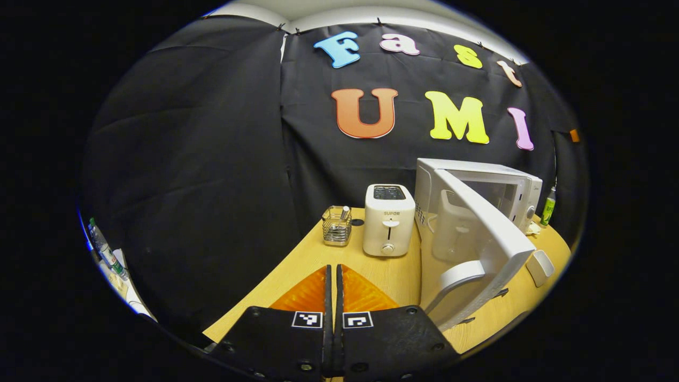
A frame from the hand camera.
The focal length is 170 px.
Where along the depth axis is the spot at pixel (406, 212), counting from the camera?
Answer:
34.1 centimetres
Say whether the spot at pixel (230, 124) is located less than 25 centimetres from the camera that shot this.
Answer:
nope
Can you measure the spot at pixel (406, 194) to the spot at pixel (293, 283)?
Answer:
36.3 centimetres
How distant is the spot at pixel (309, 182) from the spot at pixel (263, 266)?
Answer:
51.5 centimetres
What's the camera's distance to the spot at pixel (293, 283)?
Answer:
29.7 centimetres
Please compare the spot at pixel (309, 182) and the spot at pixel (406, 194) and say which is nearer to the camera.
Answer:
the spot at pixel (406, 194)
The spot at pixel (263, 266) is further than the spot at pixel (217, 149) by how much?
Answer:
19.6 centimetres
